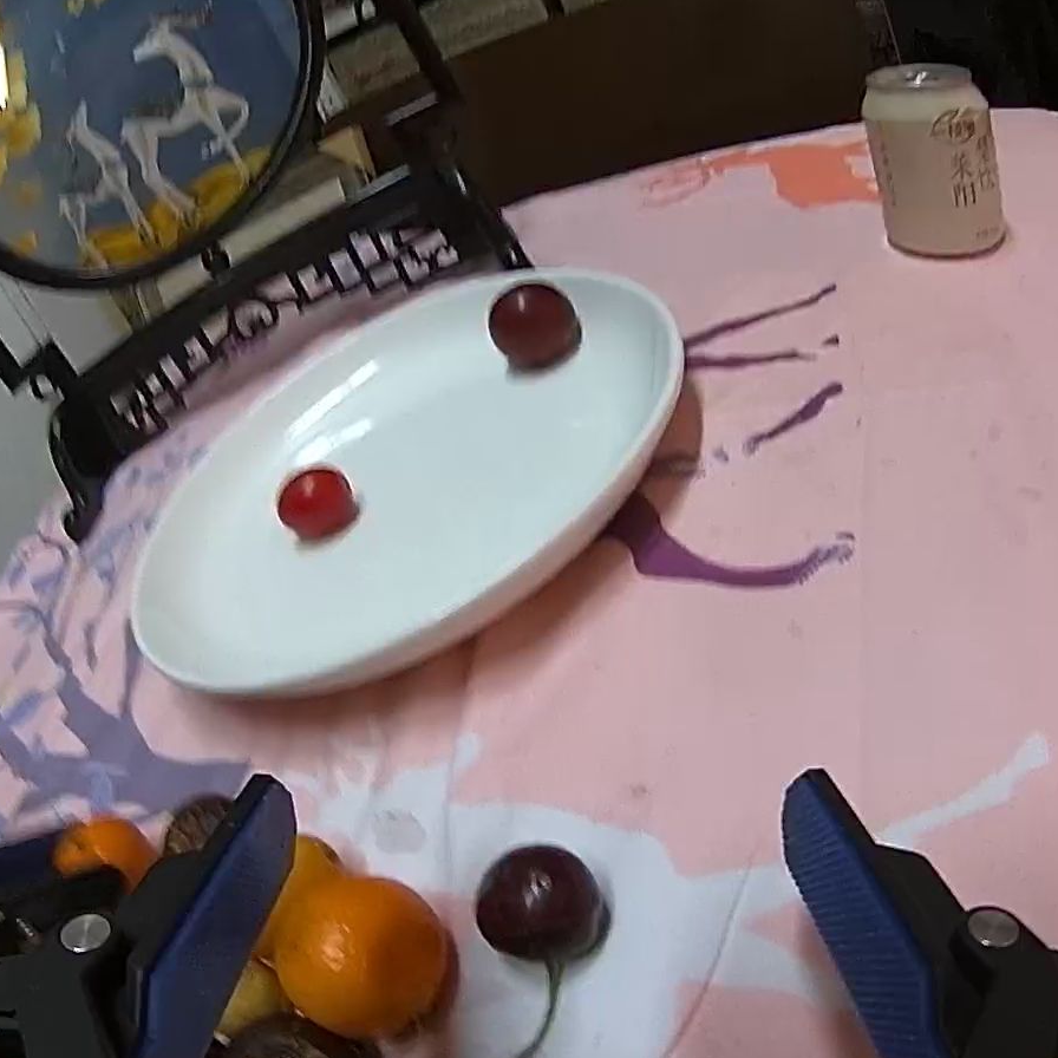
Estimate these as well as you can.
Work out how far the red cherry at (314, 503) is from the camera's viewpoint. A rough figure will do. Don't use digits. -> twenty-nine centimetres
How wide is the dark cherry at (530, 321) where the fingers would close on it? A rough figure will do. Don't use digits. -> four centimetres
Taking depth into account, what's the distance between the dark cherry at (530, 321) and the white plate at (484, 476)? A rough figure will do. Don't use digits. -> eight centimetres
